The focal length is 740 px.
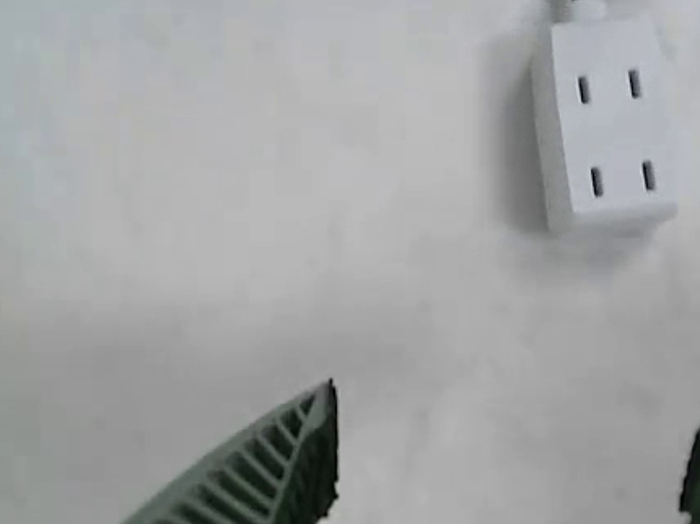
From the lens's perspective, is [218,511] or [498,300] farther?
[498,300]

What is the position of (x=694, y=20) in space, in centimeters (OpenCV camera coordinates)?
(8.6, -6.1, 18.5)

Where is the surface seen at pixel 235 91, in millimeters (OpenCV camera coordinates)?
(-29, -42, 185)

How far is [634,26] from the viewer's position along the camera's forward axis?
16.9 cm

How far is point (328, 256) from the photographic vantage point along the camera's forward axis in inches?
7.17

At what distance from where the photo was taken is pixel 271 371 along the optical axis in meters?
0.183

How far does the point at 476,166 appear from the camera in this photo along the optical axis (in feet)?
0.600

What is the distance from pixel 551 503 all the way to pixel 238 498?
0.348 ft

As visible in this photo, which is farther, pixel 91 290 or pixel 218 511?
pixel 91 290

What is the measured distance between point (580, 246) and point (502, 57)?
5.1 centimetres

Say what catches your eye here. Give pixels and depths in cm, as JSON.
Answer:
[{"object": "white outlet block", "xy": [606, 127], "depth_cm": 16.6}]

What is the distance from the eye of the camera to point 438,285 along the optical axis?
0.597 feet

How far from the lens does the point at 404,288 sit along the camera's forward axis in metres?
0.182

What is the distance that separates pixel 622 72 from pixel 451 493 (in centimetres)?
10.7

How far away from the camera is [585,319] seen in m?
0.180

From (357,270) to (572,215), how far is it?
0.172ft

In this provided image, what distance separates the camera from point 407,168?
18.2 cm

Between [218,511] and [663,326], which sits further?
[663,326]
